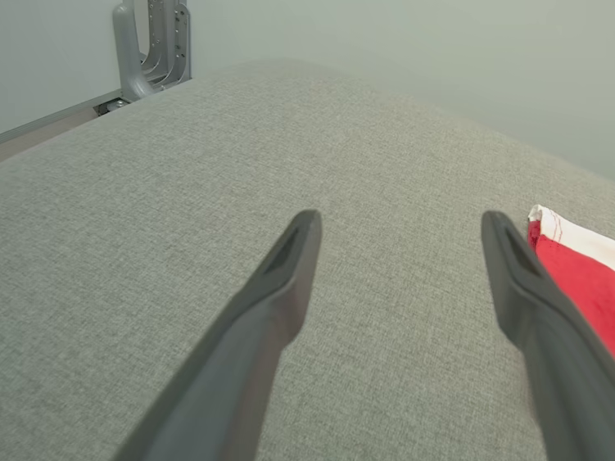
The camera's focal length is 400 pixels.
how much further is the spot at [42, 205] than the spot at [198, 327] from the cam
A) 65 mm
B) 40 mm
B
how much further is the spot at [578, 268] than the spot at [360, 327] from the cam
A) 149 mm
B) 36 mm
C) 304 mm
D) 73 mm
B
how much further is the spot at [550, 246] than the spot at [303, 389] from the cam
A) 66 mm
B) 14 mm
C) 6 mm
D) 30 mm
A
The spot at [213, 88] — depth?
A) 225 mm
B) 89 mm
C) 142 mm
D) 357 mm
D
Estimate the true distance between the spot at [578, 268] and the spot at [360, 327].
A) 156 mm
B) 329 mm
A
